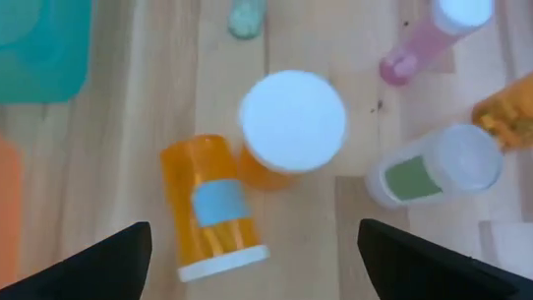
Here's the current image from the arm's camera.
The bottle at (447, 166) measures 3.1 centimeters across.
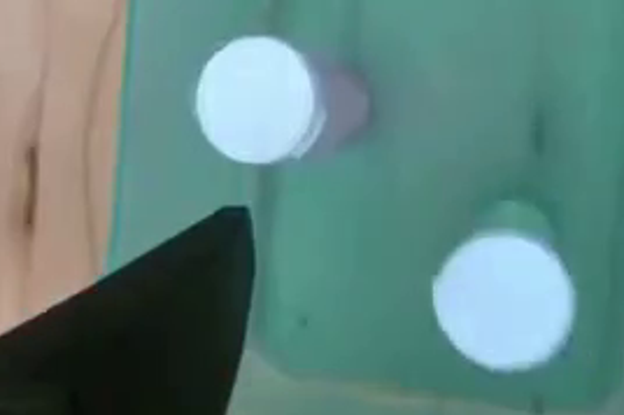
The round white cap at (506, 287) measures 2.8 centimeters across.
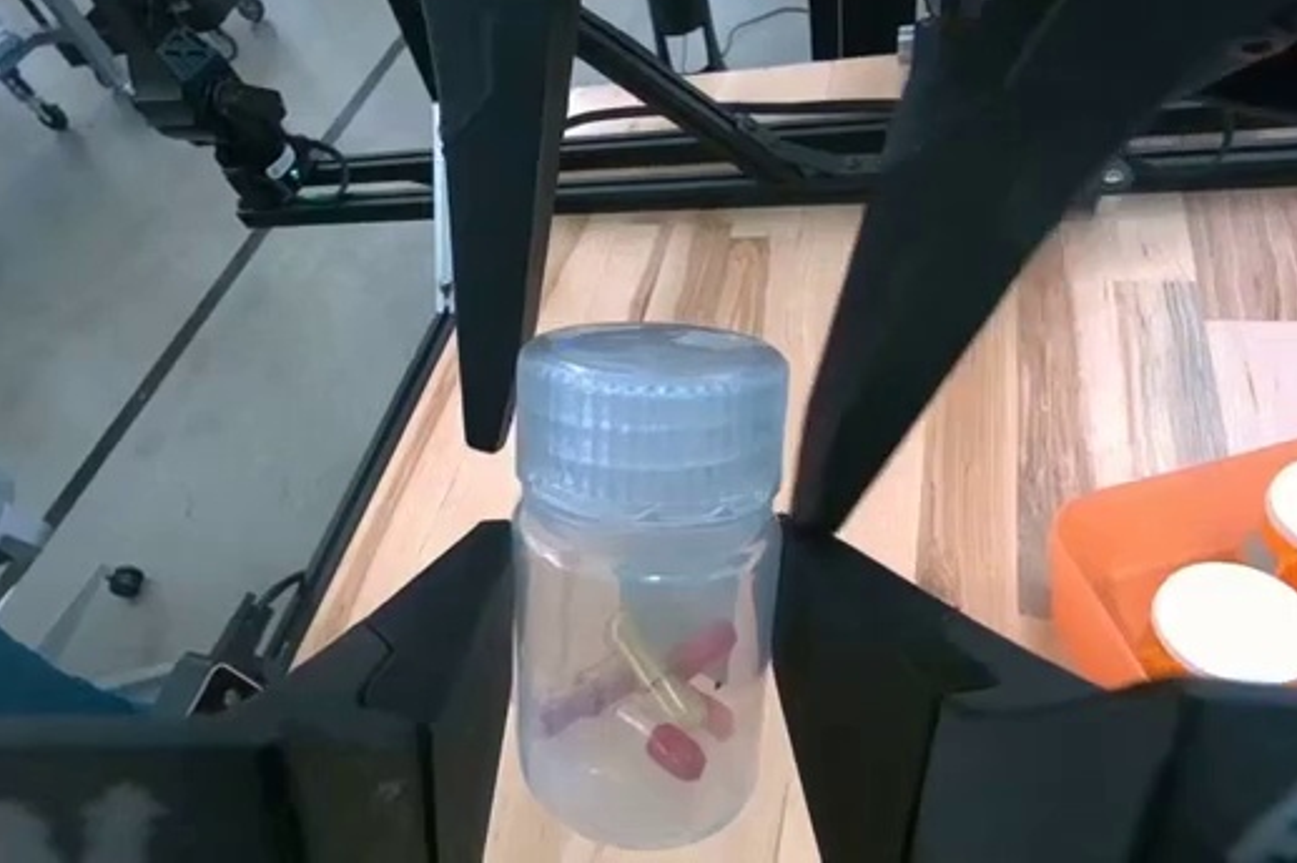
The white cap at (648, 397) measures 3.1 centimeters across.
